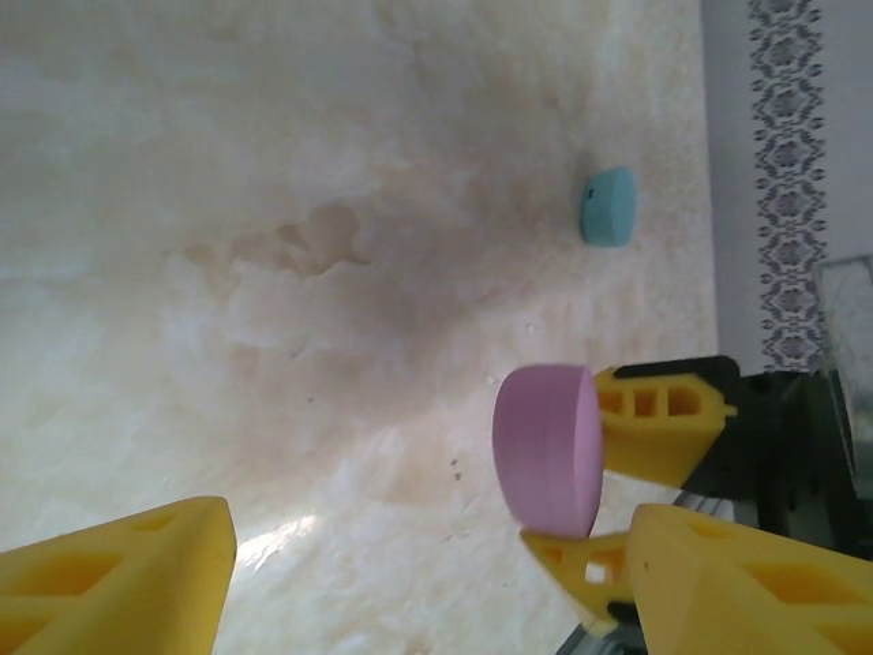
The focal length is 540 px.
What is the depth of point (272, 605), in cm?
19.4
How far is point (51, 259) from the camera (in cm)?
14.4
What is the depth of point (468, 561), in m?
0.28
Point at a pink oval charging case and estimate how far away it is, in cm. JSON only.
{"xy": [547, 435], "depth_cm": 14.1}
